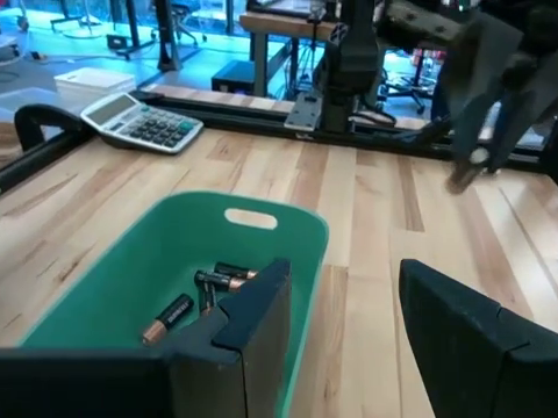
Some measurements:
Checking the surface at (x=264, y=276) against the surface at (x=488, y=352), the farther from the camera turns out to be the surface at (x=264, y=276).
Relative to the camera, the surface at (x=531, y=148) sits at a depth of 608 mm.
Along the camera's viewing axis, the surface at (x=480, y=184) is 541 mm out.
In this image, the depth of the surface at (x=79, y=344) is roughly 244 mm.
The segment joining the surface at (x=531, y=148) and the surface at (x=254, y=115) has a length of 490 mm.
